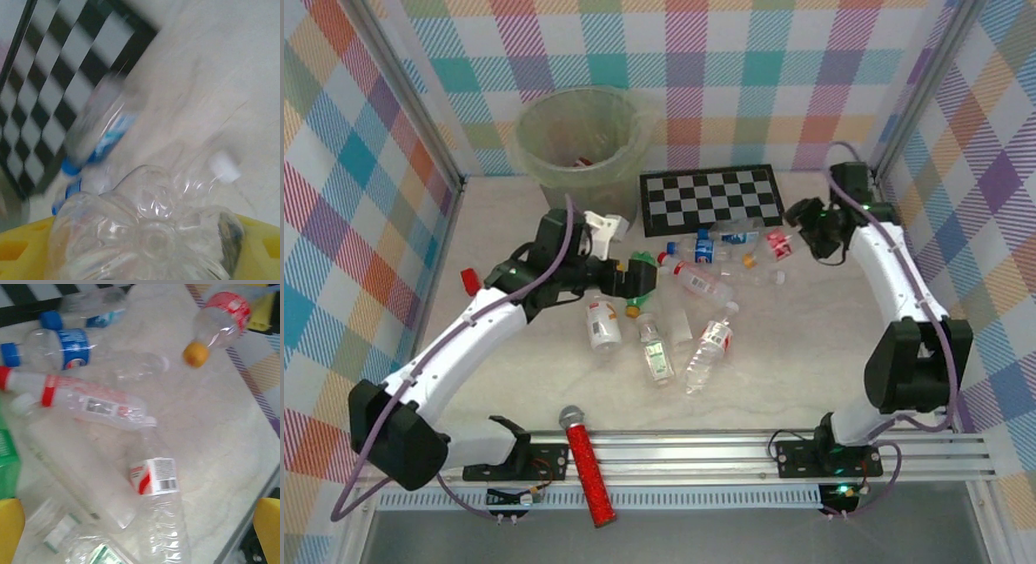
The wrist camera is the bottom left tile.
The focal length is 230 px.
> Up-down offset from the TCP line to the orange cap at (195, 354), per the wrist camera? Reply in plain English.
The orange cap at (195, 354) is 2.8 cm up.
> Relative to the TCP, is the orange cap at (195, 354) off to the right?
Yes.
> how far r the fingers from the red-and-white label at (154, 482)
Reply in plain English.
It's 22.1 cm.
> From the tips of the fingers, how far forward along the approach axis is the orange cap at (195, 354)? Reply in plain English.
Approximately 21.6 cm.
